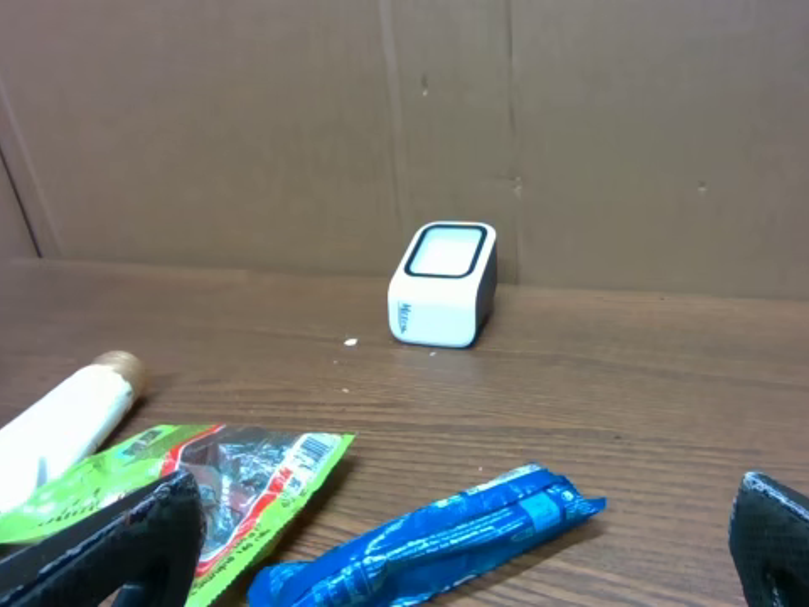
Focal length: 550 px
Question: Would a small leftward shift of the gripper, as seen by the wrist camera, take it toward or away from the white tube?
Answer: toward

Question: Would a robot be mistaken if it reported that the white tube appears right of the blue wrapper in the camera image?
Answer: yes

